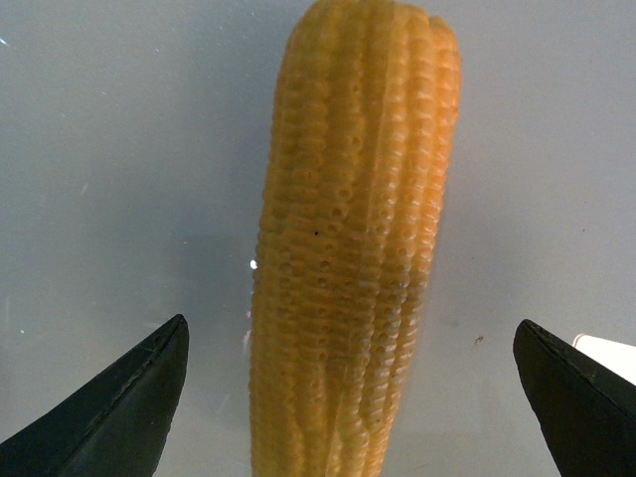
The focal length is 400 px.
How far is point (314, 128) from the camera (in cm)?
9.0
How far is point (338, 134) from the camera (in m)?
0.089
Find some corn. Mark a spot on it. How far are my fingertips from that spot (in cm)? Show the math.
Where the fingertips would meet: at (349, 332), depth: about 10.0 cm
Corn: at (353, 229), depth: about 9.1 cm
Forward = object depth - fingertip depth = 9.1 - 10.0 = -0.9 cm
Right of the fingertips: about 0.0 cm
Down from the fingertips: about -2.6 cm
Straight-line distance = sqrt(forward^2 + right^2 + down^2) = sqrt((-0.9)^2 + 0.0^2 + (-2.6)^2) = 2.8 cm
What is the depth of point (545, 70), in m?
0.136
